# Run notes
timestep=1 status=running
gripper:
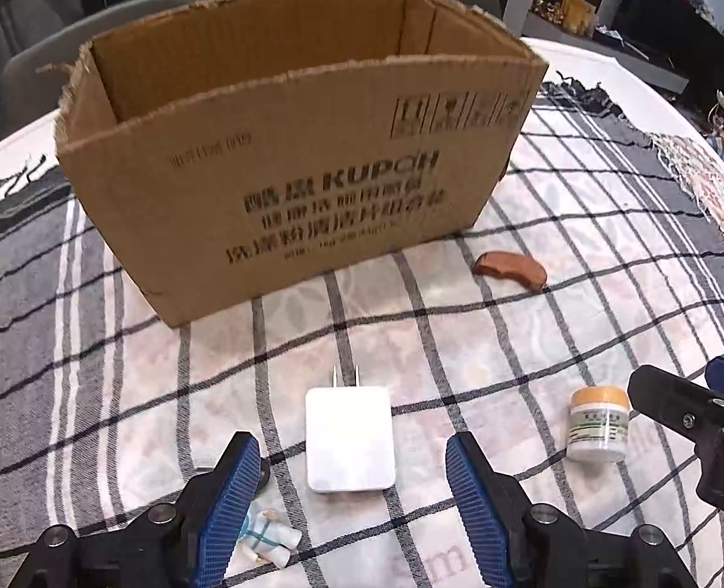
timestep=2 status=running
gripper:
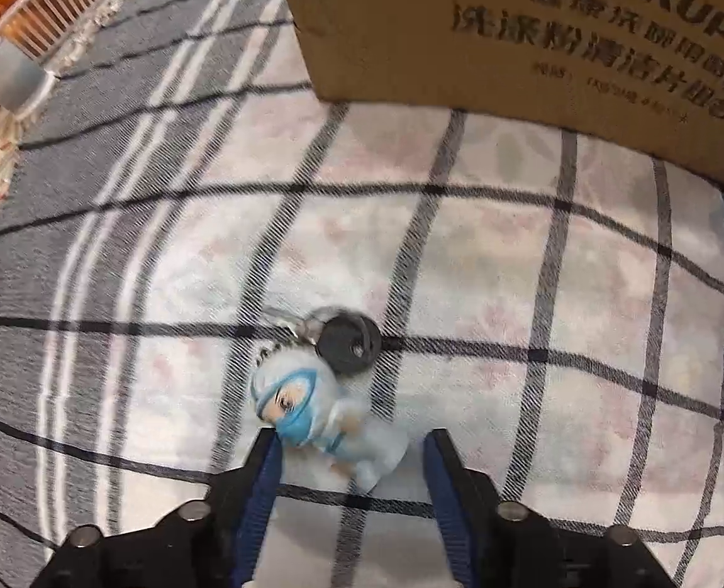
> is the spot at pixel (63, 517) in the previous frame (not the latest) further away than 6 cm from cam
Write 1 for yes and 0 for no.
1
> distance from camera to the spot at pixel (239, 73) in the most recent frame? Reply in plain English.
16.6 cm.
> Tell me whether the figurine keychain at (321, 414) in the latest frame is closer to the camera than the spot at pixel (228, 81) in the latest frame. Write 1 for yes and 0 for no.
1
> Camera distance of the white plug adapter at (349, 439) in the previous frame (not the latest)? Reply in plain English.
About 18.1 cm.
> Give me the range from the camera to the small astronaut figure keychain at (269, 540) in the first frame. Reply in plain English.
Roughly 15.6 cm.
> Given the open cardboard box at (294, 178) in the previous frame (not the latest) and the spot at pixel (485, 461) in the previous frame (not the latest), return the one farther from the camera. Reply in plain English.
The open cardboard box at (294, 178) in the previous frame (not the latest) is farther.
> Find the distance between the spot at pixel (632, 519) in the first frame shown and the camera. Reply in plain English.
18.0 cm.
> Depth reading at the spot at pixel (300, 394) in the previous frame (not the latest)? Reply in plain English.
Maybe 21.3 cm.
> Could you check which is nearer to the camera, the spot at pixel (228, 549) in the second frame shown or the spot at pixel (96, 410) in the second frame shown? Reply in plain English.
Should be the spot at pixel (228, 549) in the second frame shown.
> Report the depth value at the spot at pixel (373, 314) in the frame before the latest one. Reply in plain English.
Approximately 24.4 cm.
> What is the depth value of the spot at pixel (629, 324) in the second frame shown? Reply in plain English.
The camera is 12.3 cm from the spot at pixel (629, 324) in the second frame shown.
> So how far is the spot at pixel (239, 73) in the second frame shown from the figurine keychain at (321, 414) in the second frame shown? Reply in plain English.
Best guess: 16.7 cm.
